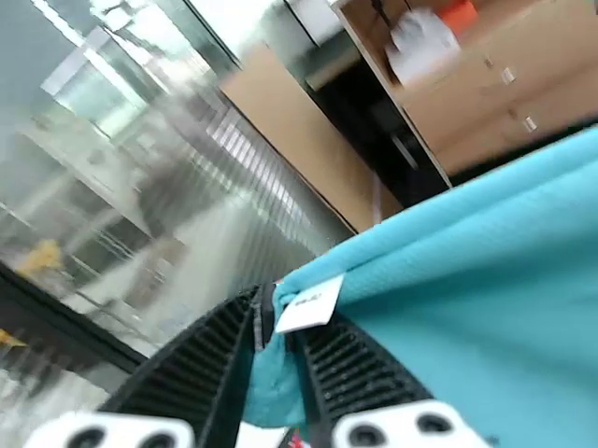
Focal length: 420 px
depth to pixel (431, 82) (m)	1.37
pixel (431, 53) ↔ pixel (442, 139) distance (m)	0.30
line length pixel (572, 83) to pixel (6, 416) (m)	1.48
further back: pixel (442, 139) or pixel (6, 416)	pixel (442, 139)
true distance pixel (431, 82) to pixel (473, 64) (m)	0.13
